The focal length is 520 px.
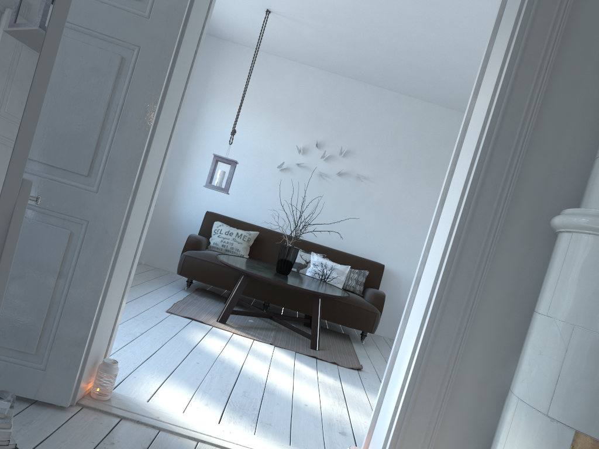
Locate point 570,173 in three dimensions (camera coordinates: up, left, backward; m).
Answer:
(0.25, -1.12, -2.15)

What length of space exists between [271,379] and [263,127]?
11.7 ft

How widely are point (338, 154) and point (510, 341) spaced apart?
13.7 feet

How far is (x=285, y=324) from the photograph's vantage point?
4.70 metres

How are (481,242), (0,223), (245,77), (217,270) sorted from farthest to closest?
(245,77)
(217,270)
(481,242)
(0,223)

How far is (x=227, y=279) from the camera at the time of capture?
16.9 ft

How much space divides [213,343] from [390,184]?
128 inches

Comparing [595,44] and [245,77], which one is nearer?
[595,44]

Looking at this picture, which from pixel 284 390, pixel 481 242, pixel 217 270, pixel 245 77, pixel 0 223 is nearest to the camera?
pixel 0 223

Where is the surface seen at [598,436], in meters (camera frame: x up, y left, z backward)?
(-0.63, -0.93, -1.61)

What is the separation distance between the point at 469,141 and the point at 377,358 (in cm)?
304

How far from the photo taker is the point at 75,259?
2059mm

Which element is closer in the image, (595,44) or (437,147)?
(595,44)

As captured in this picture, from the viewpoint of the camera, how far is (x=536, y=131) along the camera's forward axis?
2.15 metres

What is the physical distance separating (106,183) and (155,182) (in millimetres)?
322

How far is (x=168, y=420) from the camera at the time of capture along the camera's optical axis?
2266mm

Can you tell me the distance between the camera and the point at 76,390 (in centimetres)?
217

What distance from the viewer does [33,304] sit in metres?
2.05

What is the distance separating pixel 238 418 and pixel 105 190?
1.28 m

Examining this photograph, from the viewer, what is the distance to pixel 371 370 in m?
4.33

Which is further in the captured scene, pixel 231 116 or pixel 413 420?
pixel 231 116

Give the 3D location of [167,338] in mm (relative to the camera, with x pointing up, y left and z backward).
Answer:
(-704, 895, -3504)

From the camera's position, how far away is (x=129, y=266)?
2348 mm
